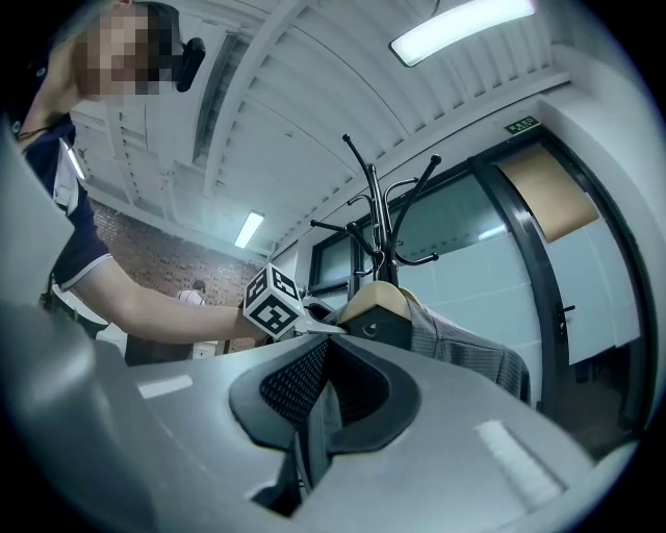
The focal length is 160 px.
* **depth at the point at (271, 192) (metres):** 2.10
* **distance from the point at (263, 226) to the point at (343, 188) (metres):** 1.72
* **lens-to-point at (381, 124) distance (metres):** 1.22
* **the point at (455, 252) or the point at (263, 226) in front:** point at (455, 252)
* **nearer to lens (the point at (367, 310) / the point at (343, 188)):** point at (367, 310)
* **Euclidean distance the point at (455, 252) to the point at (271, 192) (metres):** 2.35
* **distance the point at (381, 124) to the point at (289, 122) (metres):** 0.91
